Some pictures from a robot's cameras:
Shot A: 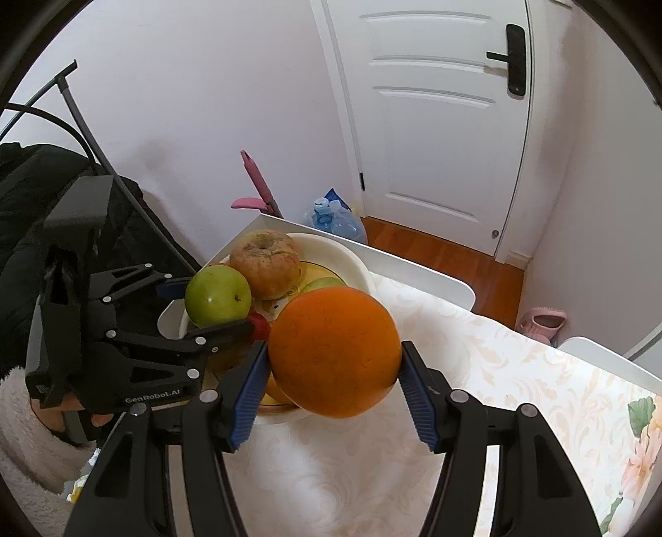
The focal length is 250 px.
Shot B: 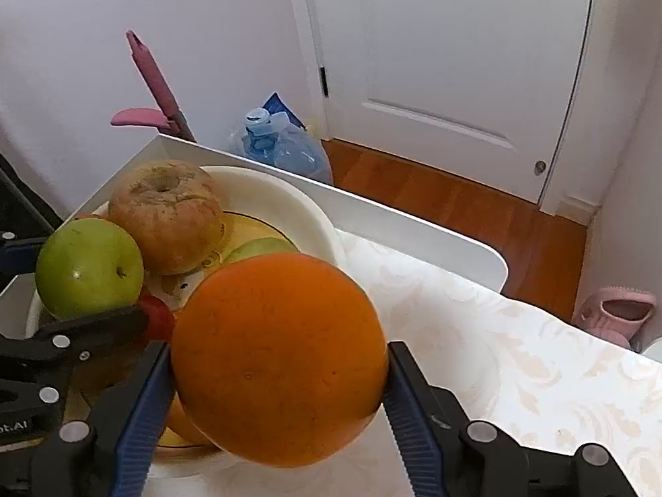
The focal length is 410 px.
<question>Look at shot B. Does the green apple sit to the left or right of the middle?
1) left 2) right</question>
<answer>1) left</answer>
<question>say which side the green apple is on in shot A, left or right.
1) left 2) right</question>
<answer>1) left</answer>
